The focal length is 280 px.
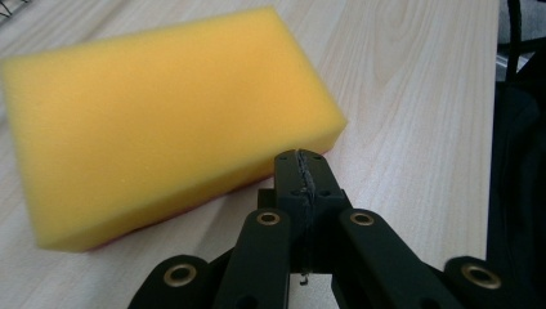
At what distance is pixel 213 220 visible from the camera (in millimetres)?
118

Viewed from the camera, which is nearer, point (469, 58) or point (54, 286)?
point (54, 286)

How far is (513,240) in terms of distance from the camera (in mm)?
182

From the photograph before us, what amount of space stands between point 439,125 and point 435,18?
0.088 m

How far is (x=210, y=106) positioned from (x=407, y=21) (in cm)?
15.6

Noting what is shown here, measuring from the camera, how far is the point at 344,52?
166 mm

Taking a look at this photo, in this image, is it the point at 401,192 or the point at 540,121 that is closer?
the point at 401,192

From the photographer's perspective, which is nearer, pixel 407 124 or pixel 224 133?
pixel 224 133

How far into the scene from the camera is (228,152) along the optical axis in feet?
0.333

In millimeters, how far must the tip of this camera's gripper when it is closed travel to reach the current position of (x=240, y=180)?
23

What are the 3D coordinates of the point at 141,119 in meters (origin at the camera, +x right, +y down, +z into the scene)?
(-0.048, -0.013, 0.101)

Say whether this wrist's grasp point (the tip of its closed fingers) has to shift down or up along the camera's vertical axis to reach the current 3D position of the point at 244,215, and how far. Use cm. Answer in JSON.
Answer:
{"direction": "down", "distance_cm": 1.9}

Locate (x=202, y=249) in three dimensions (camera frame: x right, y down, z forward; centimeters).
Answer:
(-2.8, 3.8, 11.3)

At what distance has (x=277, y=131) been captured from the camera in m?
0.101

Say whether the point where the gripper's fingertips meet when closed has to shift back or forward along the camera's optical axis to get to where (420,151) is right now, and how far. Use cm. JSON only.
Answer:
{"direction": "forward", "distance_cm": 3.4}

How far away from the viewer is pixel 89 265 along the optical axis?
0.342 feet

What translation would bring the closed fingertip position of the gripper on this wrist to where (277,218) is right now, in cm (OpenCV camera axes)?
(-0.8, 0.9, -4.2)

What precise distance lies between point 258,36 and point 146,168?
0.241 feet

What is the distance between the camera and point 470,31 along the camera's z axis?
192mm

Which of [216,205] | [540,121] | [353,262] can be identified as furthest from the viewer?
[540,121]

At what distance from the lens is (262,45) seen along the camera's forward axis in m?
0.122

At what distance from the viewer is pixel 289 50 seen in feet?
0.405

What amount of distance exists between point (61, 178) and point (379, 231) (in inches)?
3.77

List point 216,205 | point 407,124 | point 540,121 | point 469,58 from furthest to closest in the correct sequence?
point 540,121, point 469,58, point 407,124, point 216,205

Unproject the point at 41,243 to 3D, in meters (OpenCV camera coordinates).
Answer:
(-0.069, 0.026, 0.082)

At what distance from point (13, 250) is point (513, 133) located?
1.035ft

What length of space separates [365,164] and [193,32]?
100 millimetres
